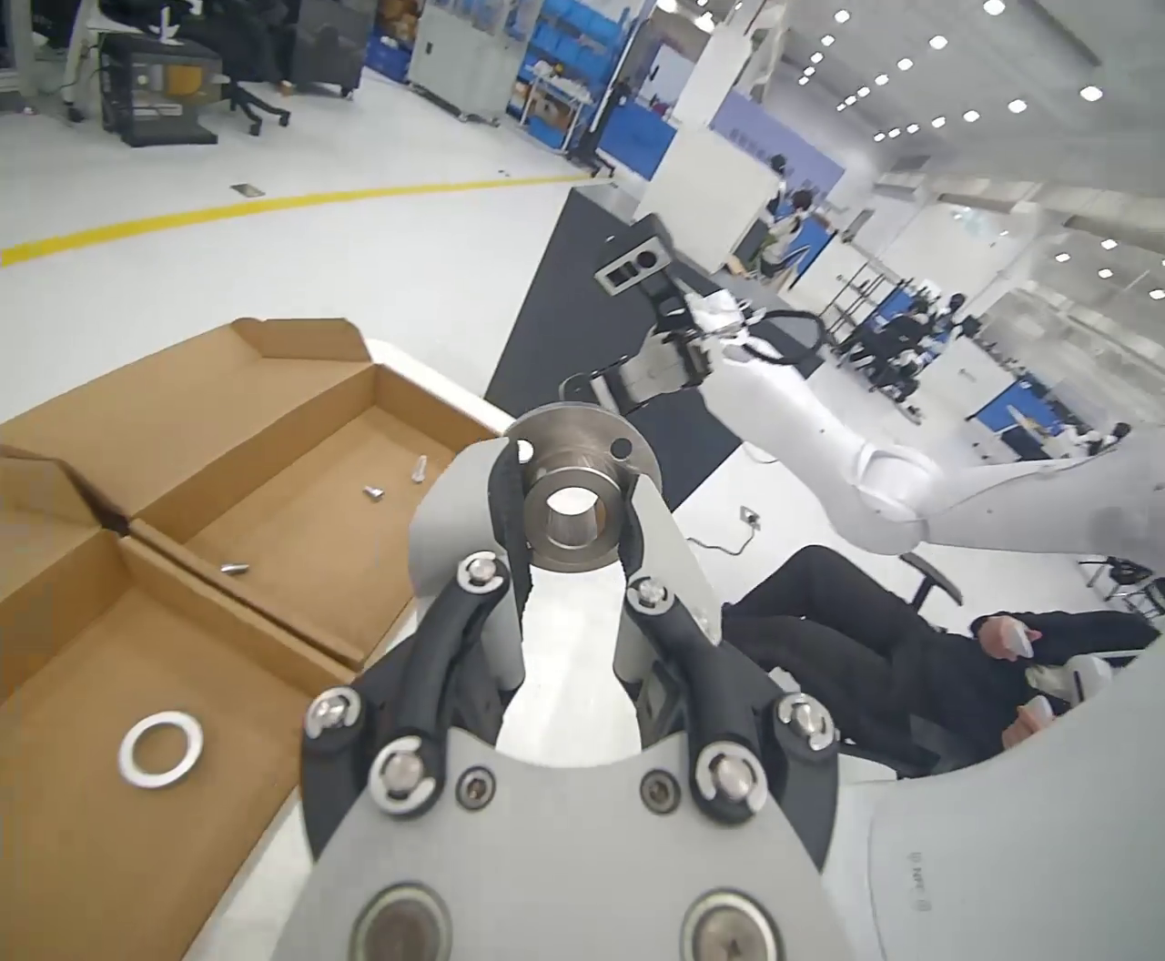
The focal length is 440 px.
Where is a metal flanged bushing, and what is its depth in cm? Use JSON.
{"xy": [584, 461], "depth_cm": 13.0}
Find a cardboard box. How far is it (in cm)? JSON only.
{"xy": [240, 445], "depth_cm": 39.8}
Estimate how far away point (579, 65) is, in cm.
512.0
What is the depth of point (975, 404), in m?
5.333
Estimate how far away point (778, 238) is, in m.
4.075
